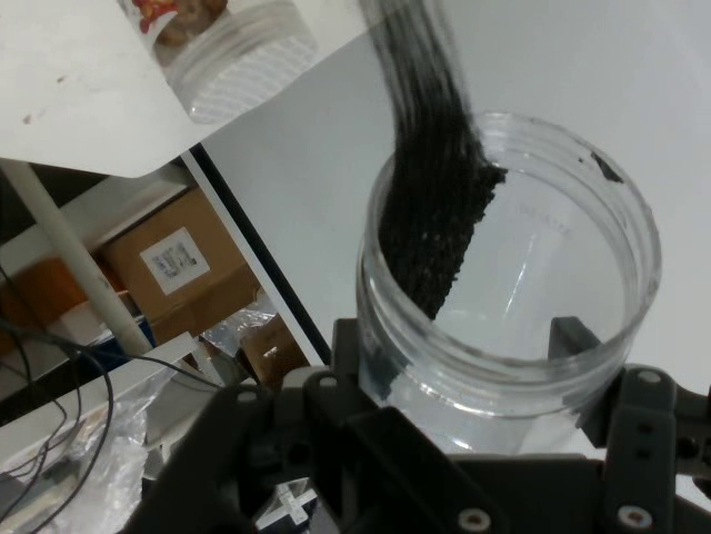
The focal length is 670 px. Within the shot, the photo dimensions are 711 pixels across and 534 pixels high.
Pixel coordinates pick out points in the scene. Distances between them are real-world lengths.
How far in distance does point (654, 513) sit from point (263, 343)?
5.695 ft

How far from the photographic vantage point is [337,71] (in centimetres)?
105.8

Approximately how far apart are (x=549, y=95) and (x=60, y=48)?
2.346ft

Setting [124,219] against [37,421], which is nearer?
[37,421]

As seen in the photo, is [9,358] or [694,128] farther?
[9,358]

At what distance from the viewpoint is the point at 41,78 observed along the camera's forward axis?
1.438 ft

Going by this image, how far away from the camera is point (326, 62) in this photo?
1.062 m

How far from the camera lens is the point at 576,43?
941 mm

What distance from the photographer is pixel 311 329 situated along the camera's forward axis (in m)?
0.872

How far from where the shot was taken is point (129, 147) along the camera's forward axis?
0.643 m

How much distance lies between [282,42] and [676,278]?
845 mm

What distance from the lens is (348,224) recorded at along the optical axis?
1.084m

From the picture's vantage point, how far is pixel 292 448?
0.139 m

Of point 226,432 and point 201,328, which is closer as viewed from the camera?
point 226,432

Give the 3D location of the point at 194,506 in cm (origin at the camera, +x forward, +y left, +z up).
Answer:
(10.2, 2.4, -3.6)

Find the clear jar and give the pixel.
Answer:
(512,289)

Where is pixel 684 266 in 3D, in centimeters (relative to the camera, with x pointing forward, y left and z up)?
(95.1, -46.1, -0.1)

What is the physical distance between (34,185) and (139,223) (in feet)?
0.739
